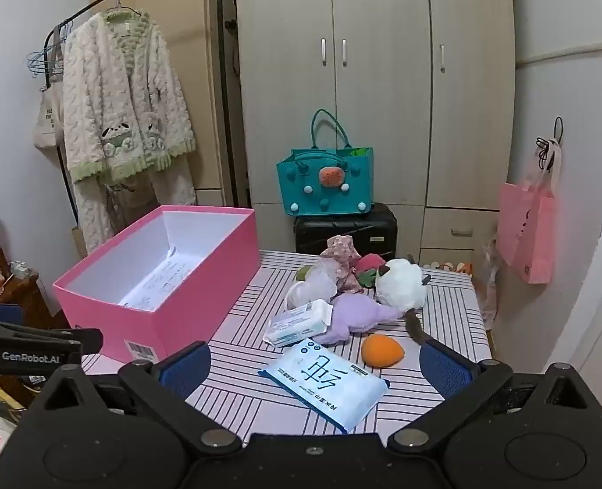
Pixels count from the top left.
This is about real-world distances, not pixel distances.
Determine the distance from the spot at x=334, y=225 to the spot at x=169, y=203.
roughly 75.0 centimeters

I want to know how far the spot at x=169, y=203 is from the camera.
roughly 133.8 centimeters

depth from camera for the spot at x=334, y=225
roughly 105.4 centimeters

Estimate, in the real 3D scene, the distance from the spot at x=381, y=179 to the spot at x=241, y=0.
roughly 87.0 centimeters

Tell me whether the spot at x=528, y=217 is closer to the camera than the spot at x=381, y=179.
yes

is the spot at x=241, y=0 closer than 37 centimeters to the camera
no

